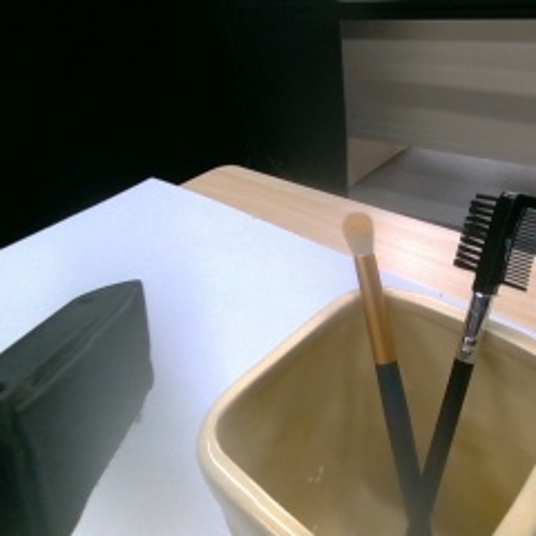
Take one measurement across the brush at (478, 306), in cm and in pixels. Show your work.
Physical size ≈ 9.6 cm
Edge pixels: (420, 489), (515, 193)
Size in the image = √((515 − 420)² + (489 − 193)²) = 311 px
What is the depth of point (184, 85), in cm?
126.1
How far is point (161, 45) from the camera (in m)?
1.18
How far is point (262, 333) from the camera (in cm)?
31.9
